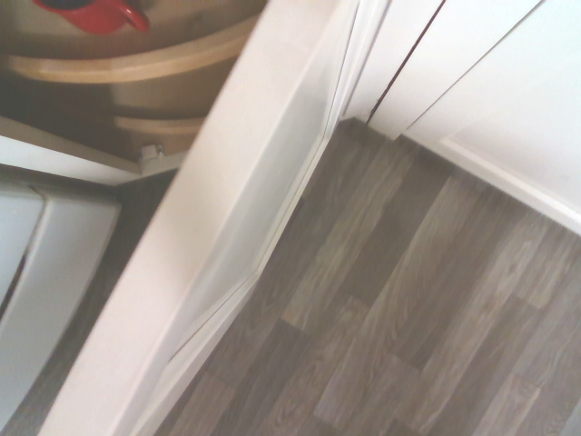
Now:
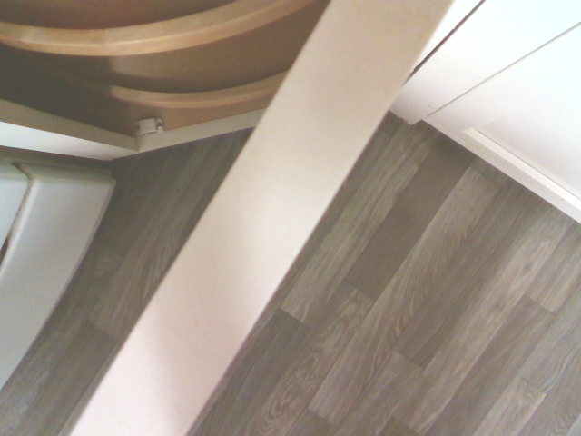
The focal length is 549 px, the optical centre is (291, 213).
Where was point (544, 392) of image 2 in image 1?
[538, 388]
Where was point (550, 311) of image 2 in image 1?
[538, 308]
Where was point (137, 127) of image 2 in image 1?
[140, 154]
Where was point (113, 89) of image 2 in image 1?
[117, 119]
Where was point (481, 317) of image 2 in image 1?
[472, 317]
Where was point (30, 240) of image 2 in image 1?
[45, 257]
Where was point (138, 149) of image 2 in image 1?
[141, 174]
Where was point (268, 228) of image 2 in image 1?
[234, 139]
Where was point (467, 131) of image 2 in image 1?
[442, 141]
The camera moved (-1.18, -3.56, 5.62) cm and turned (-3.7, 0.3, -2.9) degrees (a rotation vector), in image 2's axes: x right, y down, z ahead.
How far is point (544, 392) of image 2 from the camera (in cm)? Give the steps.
Same point in image 1: (538, 388)
Lens distortion: small
Without the rotation = (538, 388) rotated by (3.7, -0.3, 2.9) degrees = (522, 361)
Disparity in y = 361 − 392 = -31 px
Pixels from centre = 361 − 213 = 148 px
Depth = (focal length × move down − pixels from centre × move ahead) / disparity = (549 × (-3.56) − 148 × 5.62) / (-31) = (-1954.44 − 831.76) / (-31) = -2786.2 / (-31) = 89.9 cm
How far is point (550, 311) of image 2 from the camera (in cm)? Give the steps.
Same point in image 1: (538, 308)
Lens distortion: small
Without the rotation = (538, 308) rotated by (3.7, -0.3, 2.9) degrees = (528, 284)
Disparity in y = 284 − 311 = -27 px
Pixels from centre = 284 − 213 = 71 px
Depth = (focal length × move down − pixels from centre × move ahead) / disparity = (549 × (-3.56) − 71 × 5.62) / (-27) = (-1954.44 − 399.02) / (-27) = -2353.46 / (-27) = 87.2 cm
